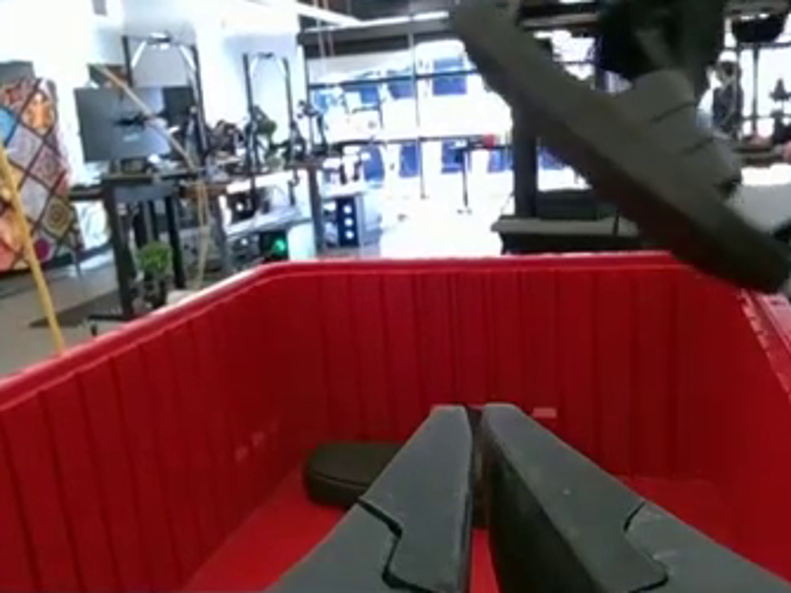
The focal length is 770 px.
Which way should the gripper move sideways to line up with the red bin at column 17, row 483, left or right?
left

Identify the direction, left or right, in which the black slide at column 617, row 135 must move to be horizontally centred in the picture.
left

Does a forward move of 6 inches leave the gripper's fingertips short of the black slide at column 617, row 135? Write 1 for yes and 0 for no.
1

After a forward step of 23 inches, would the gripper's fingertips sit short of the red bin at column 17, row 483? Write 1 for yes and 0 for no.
0

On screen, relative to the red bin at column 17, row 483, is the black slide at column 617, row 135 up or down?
up

